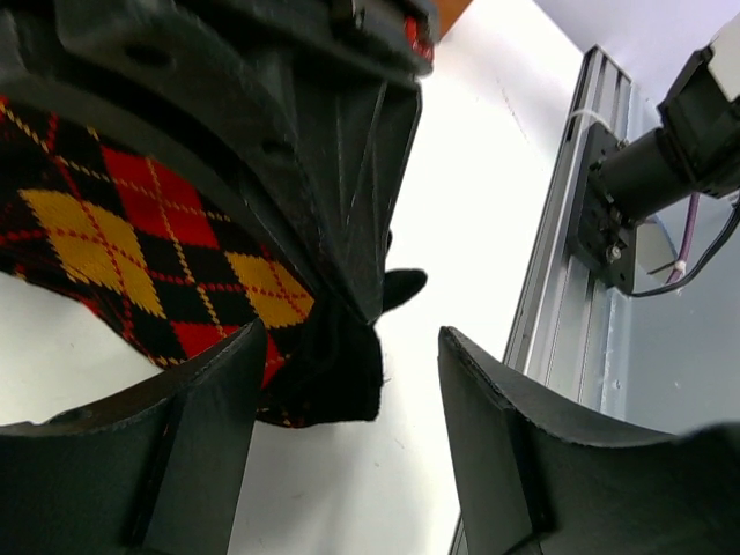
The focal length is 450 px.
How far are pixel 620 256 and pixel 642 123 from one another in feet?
0.95

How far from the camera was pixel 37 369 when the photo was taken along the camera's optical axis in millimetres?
150

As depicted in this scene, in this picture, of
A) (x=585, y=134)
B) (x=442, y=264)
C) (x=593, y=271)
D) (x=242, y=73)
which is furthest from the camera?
(x=585, y=134)

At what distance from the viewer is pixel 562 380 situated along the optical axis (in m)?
0.28

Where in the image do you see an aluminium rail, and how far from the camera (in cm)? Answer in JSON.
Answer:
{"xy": [567, 288], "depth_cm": 32.8}

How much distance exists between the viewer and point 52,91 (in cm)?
8.7

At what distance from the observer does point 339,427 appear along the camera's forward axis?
198mm

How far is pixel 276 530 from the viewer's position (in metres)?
0.17

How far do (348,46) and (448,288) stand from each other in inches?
7.11

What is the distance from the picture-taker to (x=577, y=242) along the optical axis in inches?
13.58

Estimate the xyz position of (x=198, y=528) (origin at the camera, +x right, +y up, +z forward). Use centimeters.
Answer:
(-3.5, -5.2, 9.3)

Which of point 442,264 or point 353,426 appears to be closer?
point 353,426

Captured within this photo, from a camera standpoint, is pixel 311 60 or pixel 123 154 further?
pixel 123 154

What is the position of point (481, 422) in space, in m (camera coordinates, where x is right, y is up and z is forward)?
(0.023, -0.029, 0.093)

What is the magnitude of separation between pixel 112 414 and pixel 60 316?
0.11 metres

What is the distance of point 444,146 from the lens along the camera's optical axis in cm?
32.2

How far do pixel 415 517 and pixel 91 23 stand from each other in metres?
0.21

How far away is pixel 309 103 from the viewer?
11.2 cm
